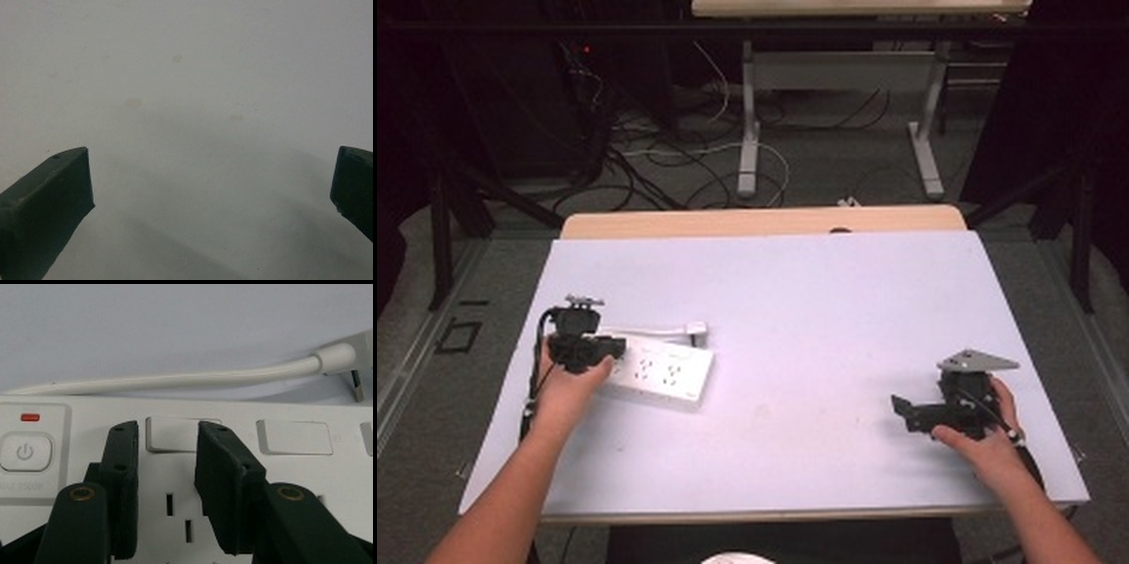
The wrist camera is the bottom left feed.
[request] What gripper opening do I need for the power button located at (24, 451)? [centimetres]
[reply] 1.8 cm.
